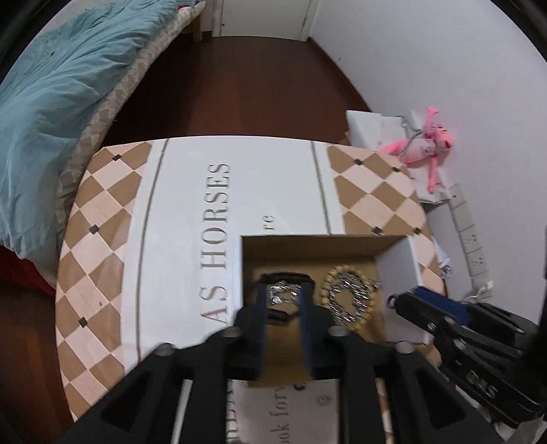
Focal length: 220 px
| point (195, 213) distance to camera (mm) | 249 |
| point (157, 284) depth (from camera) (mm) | 207 |
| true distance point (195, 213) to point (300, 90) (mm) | 1255 |
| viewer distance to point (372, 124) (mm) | 779 |
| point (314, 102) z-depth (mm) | 1136 |
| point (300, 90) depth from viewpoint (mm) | 1175 |
